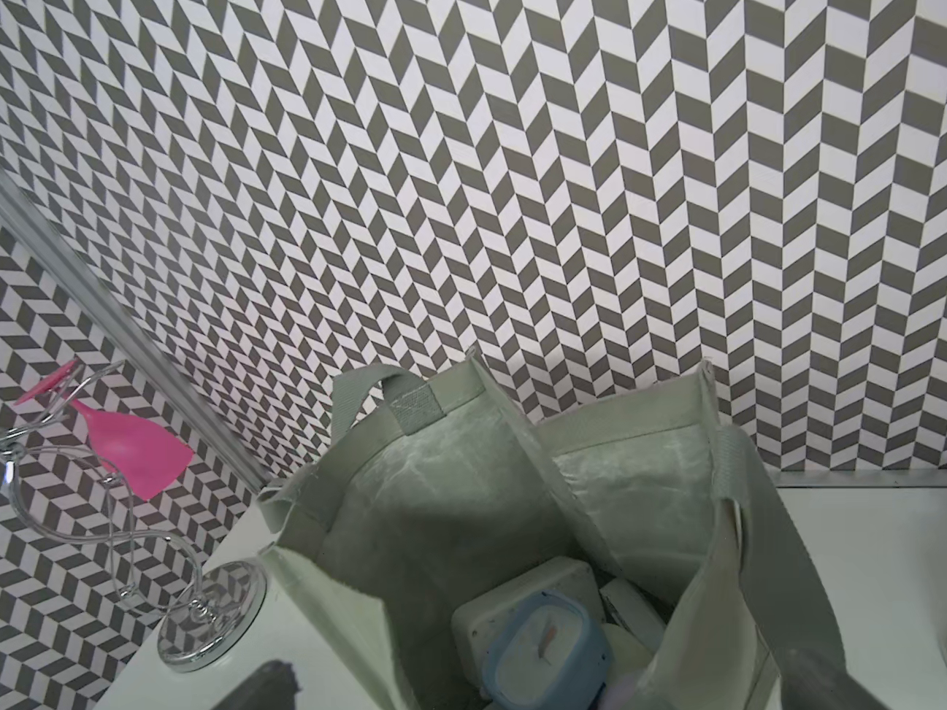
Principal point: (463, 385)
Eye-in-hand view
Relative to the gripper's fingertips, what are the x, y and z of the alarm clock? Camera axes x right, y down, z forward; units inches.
[1.8, 5.1, 10.5]

